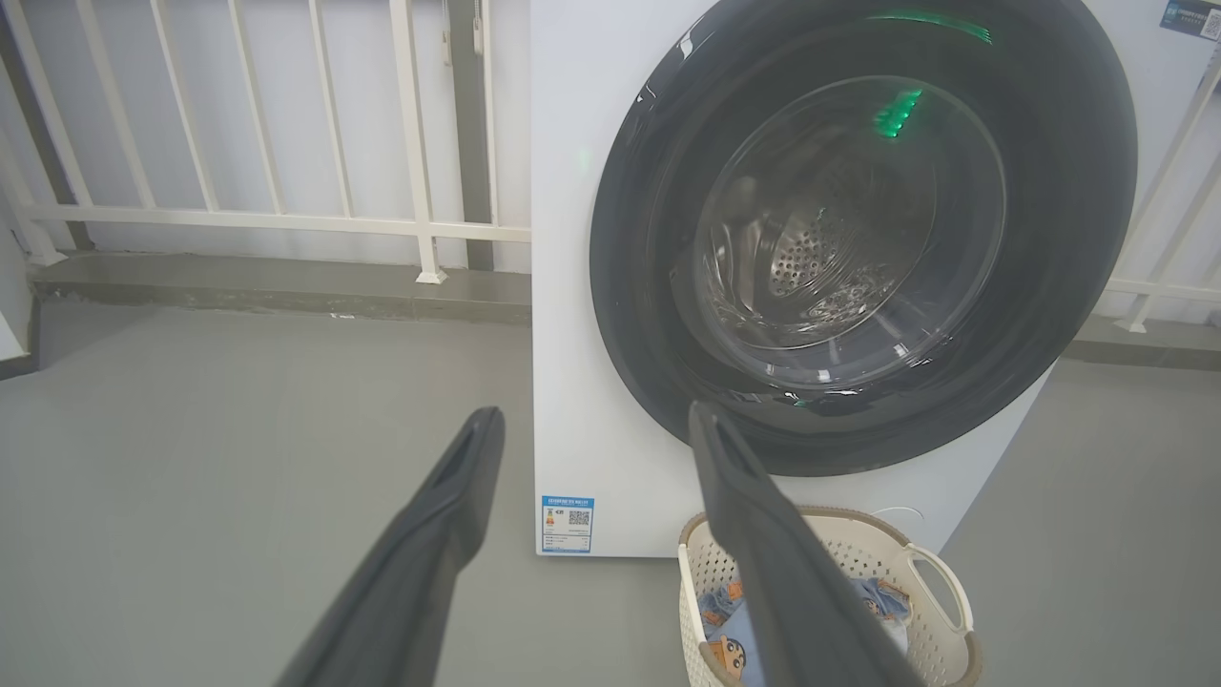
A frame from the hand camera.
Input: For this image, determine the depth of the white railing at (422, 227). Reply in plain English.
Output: Estimated at 115.2 centimeters.
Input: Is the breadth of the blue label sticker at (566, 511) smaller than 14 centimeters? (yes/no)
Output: Yes.
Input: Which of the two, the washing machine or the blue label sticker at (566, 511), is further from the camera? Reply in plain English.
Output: My answer is the blue label sticker.
